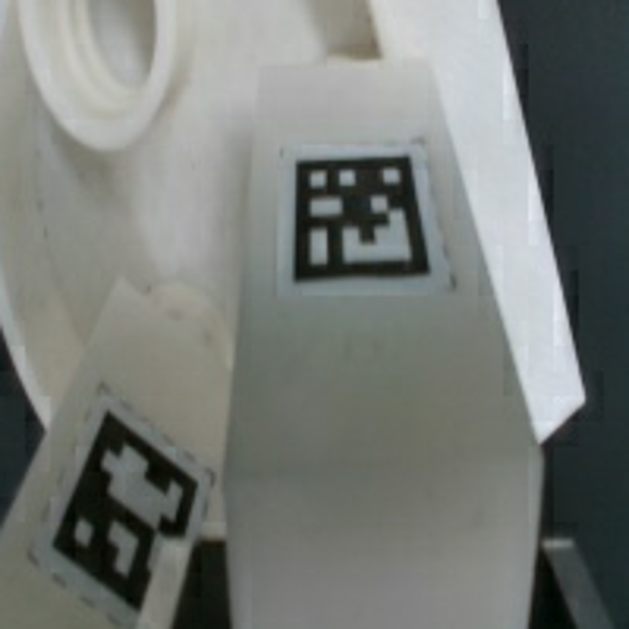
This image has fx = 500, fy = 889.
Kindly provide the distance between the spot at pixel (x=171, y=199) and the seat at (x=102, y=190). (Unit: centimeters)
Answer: 1.9 centimeters
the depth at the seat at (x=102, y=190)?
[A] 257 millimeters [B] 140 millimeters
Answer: B
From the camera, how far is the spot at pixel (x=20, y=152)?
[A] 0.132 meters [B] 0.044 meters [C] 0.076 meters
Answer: A
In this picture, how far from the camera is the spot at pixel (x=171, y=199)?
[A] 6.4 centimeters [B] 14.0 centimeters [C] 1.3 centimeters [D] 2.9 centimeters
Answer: B
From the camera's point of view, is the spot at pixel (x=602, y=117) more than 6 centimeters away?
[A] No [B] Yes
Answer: B
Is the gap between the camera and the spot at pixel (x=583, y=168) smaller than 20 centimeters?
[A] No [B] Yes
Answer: B
